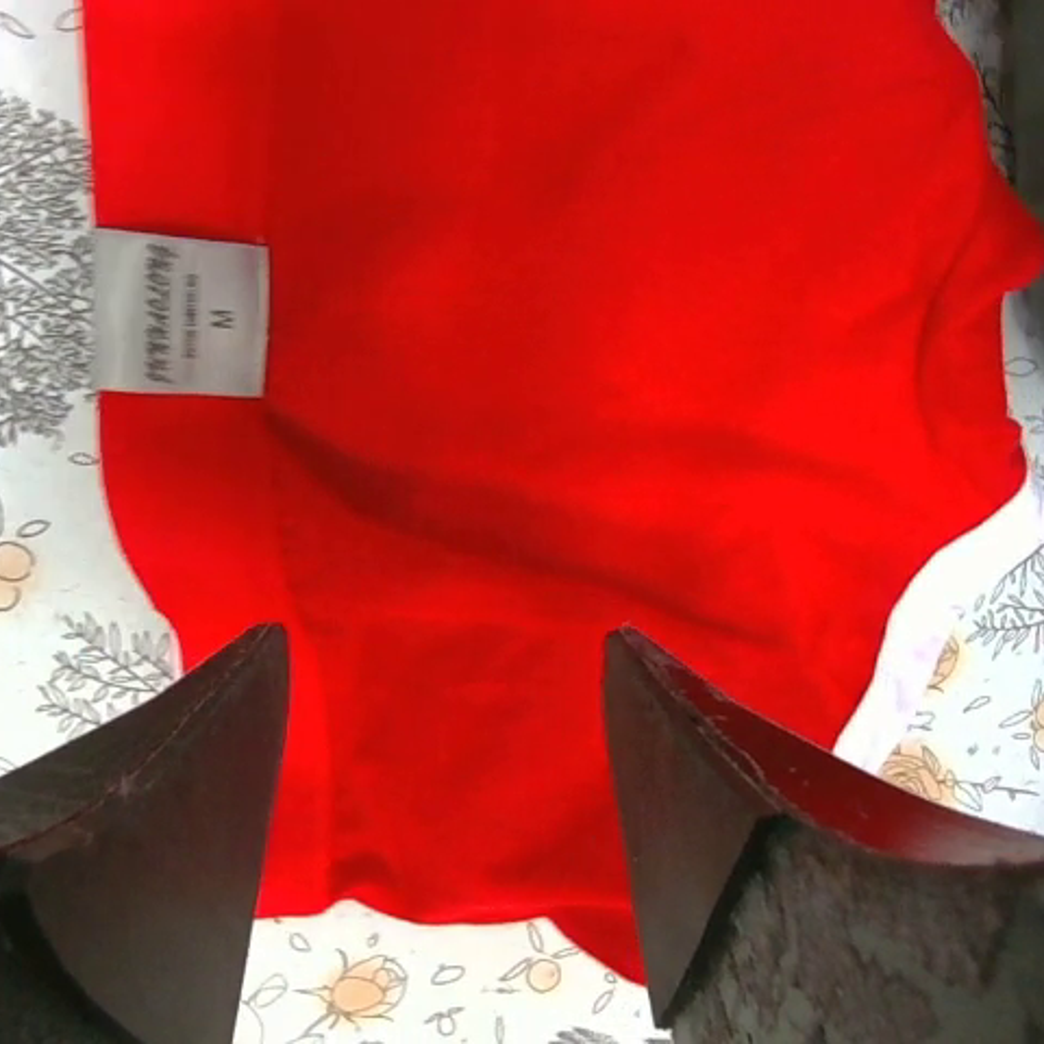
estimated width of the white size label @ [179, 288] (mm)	34
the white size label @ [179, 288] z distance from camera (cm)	19.2
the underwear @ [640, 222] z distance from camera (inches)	8.1
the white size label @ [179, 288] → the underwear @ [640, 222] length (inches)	3.9
